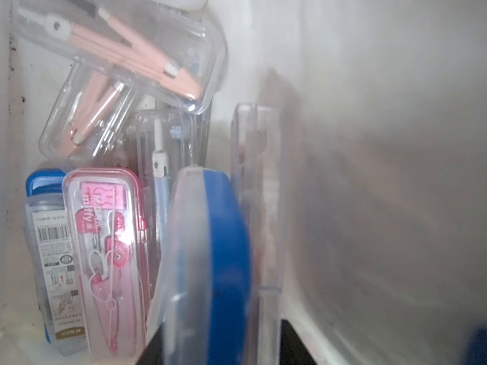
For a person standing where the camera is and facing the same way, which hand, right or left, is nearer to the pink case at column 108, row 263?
Left.
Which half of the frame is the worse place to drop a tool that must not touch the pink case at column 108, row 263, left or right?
Left.
